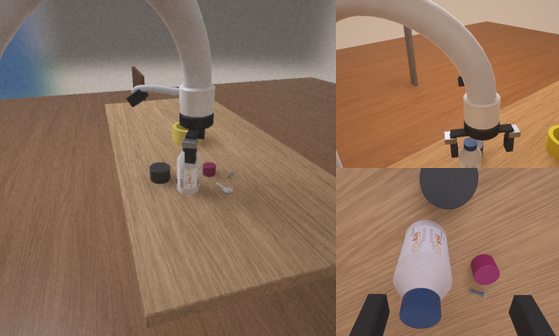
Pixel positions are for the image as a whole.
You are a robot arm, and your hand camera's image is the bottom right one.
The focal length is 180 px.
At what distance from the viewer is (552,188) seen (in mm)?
194

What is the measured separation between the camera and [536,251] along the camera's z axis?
24.0 centimetres

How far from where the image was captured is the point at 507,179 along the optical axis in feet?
0.610

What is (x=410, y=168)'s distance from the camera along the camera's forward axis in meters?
0.173

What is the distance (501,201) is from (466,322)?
0.714 feet

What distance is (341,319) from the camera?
0.290 m

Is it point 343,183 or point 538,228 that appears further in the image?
point 538,228

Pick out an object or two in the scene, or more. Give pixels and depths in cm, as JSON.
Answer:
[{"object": "bolt", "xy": [478, 293], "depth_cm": 26.9}, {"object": "bottle", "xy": [423, 274], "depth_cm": 13.3}, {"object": "cylinder", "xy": [484, 269], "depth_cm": 21.8}]

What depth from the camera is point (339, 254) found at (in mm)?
221

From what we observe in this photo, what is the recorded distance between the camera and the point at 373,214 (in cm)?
19.6

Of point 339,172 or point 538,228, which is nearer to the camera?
point 339,172

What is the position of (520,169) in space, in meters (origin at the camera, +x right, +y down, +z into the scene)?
(0.075, -0.084, 0.182)

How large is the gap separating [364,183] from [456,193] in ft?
0.322

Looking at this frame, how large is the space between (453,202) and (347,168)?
0.110 metres

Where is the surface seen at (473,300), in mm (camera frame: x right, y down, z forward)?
(42, 77, 285)

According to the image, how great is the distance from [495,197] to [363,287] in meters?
0.218

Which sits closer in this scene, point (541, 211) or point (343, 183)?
point (343, 183)

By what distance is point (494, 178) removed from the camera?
18.4cm
